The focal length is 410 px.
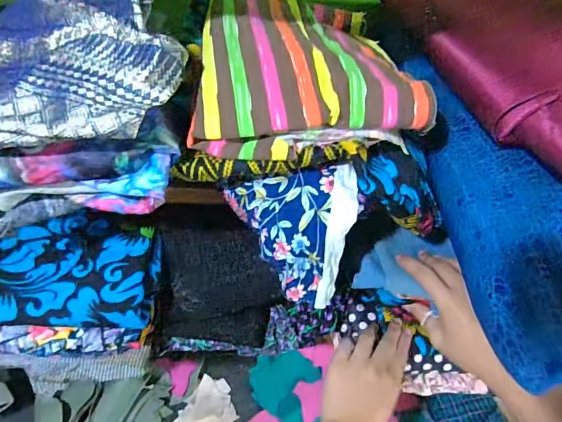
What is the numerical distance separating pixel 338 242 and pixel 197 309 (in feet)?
0.749

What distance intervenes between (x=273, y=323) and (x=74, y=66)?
34.5cm

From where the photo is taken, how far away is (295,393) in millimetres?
725

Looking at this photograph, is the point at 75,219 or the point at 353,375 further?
the point at 75,219

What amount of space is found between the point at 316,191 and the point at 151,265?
21.2 cm

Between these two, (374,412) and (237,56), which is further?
(374,412)

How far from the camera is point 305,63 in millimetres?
327

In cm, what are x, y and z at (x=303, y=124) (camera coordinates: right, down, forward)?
(1.7, -6.3, 29.6)

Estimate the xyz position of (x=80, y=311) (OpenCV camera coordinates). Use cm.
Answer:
(-19.9, 10.0, 40.5)

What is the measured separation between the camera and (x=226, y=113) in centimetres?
30.2

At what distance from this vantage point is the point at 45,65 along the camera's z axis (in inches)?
11.25

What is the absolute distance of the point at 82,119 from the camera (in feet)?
0.858

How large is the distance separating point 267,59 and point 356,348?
0.301 metres

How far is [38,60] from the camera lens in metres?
0.294

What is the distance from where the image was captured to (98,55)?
0.294m

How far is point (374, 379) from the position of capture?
40.5 centimetres

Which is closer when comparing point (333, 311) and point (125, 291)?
point (125, 291)

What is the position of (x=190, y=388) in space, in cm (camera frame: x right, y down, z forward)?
(-15.8, 31.0, 71.2)

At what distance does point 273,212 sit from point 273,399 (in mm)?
506

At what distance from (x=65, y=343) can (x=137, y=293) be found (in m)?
0.097

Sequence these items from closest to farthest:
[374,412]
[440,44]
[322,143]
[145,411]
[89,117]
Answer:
[89,117] < [322,143] < [374,412] < [440,44] < [145,411]

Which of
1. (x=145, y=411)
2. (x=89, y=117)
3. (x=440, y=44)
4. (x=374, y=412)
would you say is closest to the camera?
(x=89, y=117)

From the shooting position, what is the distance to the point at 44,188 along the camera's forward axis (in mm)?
324
